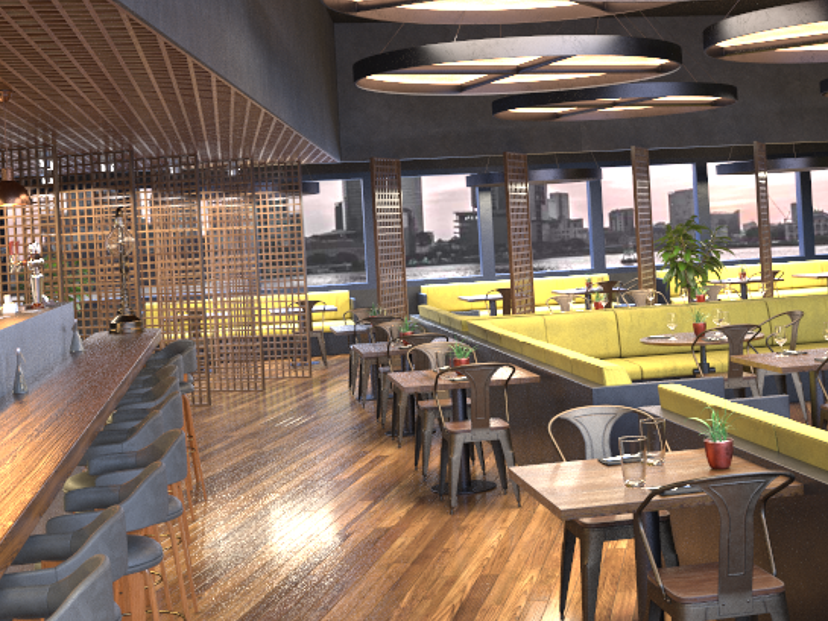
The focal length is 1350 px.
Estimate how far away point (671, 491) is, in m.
4.843
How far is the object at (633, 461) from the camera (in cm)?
495.5
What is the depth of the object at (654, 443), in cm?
536.5
